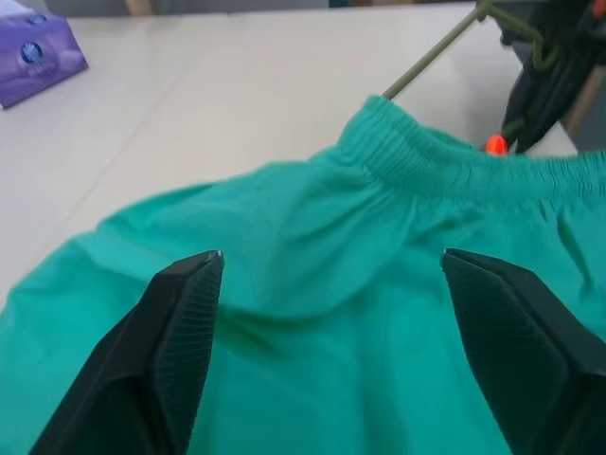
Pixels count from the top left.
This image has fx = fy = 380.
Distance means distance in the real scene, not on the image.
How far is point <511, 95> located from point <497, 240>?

Around 12.7 cm

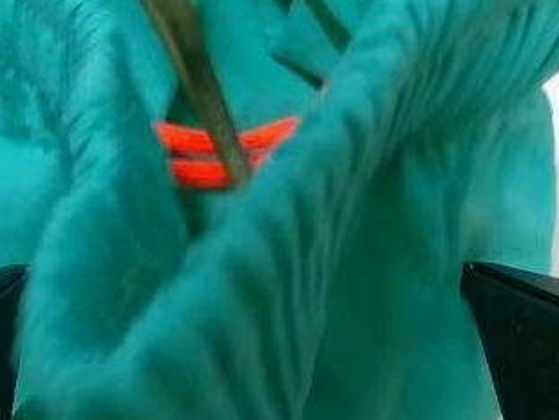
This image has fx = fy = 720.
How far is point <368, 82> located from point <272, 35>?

Around 8.2 cm

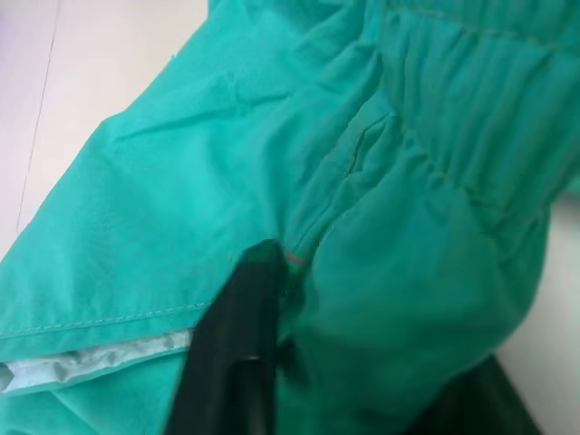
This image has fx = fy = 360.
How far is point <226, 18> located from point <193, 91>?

Around 3.9 cm

